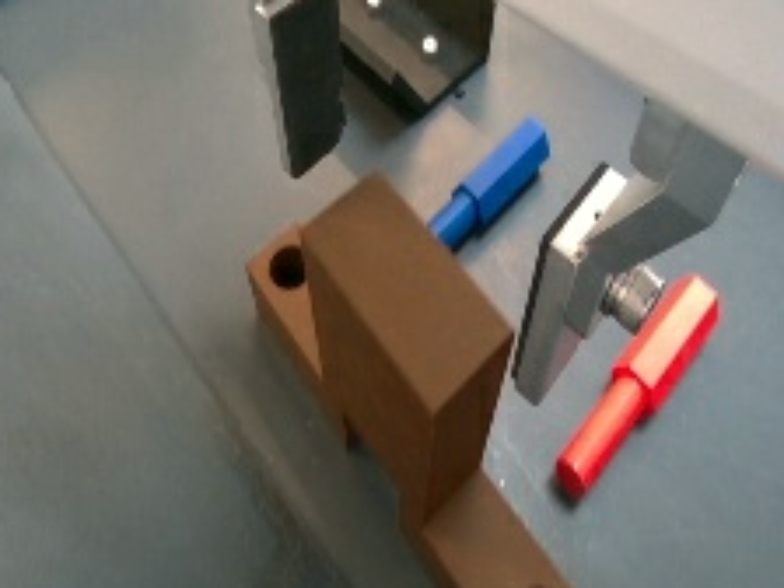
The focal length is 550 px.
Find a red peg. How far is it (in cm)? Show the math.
Pixel: (645, 372)
Edge pixels: (563, 484), (710, 288)
Span in pixels = sqrt((710 - 563)^2 + (484 - 288)^2) = 245 px
True span: about 10.1 cm
Distance = focal length * true span / span in pixels = 550 * 10.1 / 245 = 22.7 cm
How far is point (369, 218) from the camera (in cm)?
16.3
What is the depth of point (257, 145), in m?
0.32
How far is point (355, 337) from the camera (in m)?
0.16
